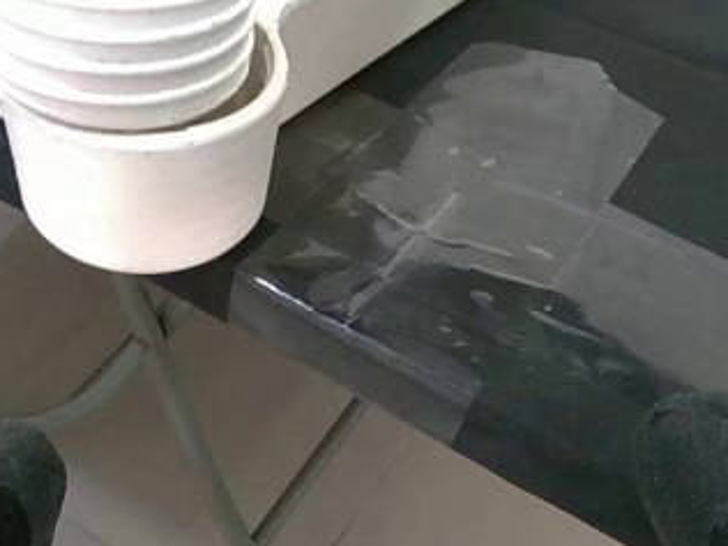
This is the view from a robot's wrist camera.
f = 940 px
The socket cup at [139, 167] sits 182 millimetres from the camera.
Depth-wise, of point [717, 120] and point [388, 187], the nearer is point [388, 187].
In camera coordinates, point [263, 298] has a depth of 223 millimetres.
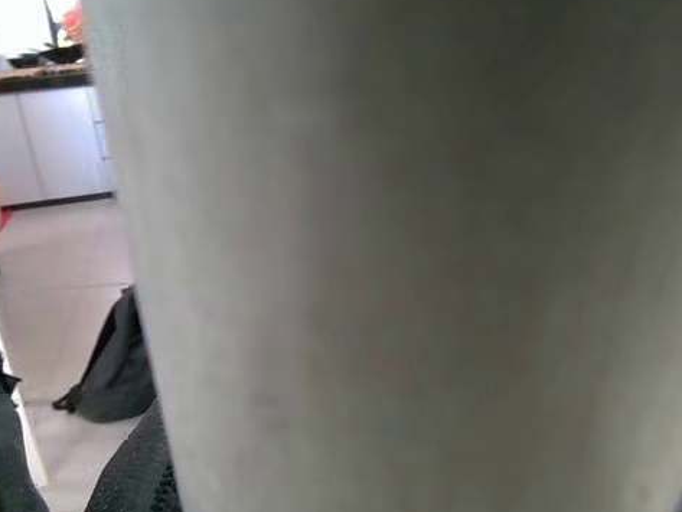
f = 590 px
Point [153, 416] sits 77 millimetres from the camera.
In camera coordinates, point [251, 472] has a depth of 59 millimetres.
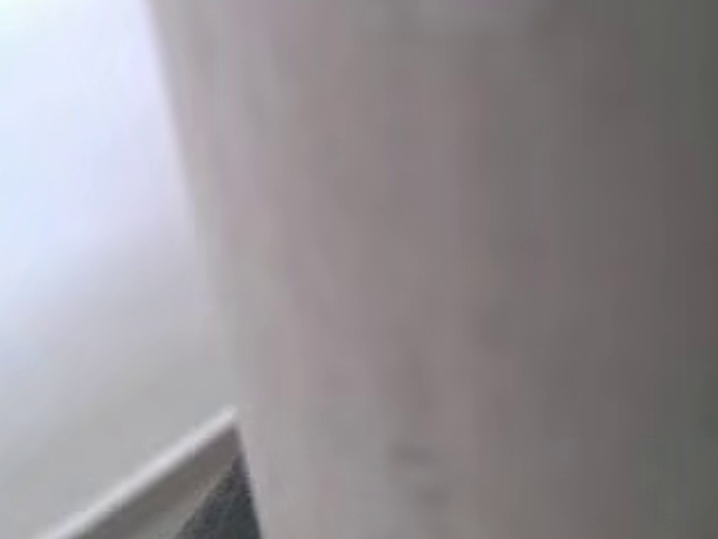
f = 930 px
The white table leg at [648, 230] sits 45 millimetres from the camera.
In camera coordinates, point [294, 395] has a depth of 59 millimetres.
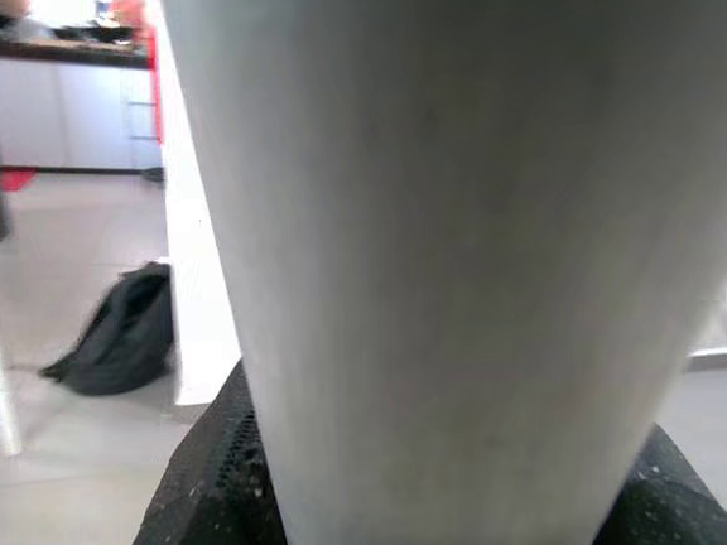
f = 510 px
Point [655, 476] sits 63 millimetres from the camera.
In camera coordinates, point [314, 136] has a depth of 42 millimetres.
